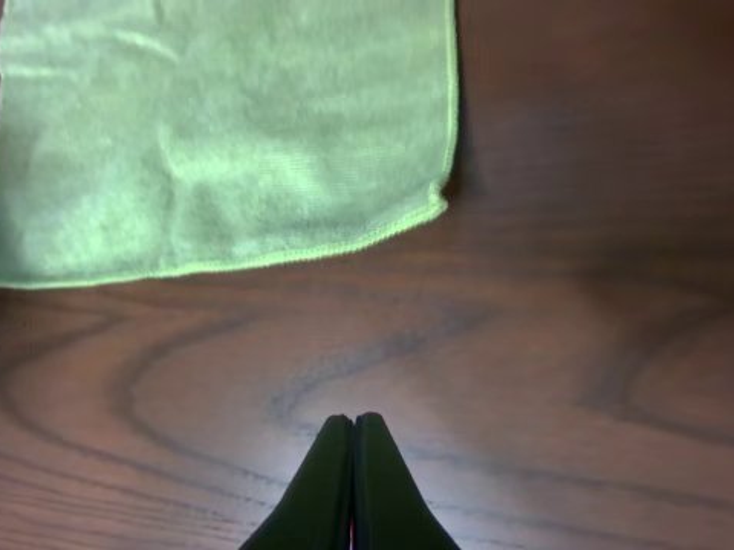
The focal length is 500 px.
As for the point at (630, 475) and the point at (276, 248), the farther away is the point at (276, 248).
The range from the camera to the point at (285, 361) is 232 mm.
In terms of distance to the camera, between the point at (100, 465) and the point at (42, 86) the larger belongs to the point at (42, 86).
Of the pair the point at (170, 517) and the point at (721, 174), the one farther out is the point at (170, 517).
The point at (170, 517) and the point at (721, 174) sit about 282 mm from each other.
